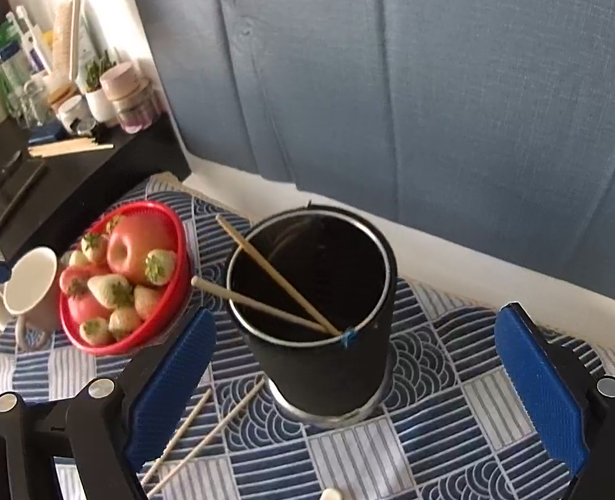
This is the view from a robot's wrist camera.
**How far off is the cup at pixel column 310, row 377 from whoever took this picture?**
22.6 cm

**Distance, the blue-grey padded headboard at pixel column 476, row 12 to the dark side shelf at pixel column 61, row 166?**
62.5 cm

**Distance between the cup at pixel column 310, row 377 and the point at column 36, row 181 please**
58.0 cm

